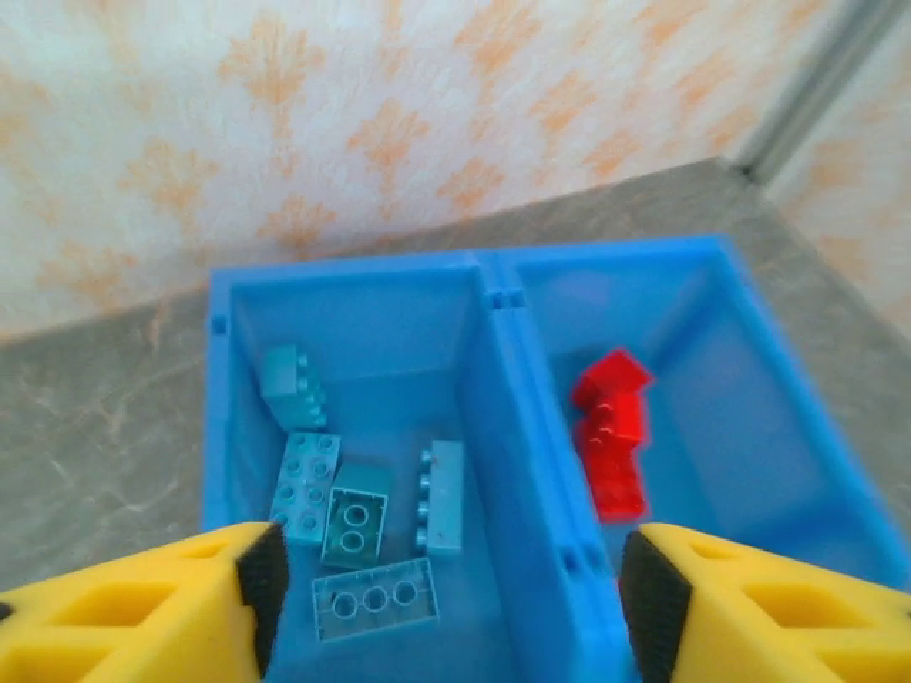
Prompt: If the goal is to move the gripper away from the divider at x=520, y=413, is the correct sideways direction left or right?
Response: left

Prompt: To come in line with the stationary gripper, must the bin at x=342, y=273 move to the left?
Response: No.

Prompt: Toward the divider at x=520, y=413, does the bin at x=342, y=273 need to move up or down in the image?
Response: down

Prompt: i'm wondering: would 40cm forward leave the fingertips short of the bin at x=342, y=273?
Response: No.

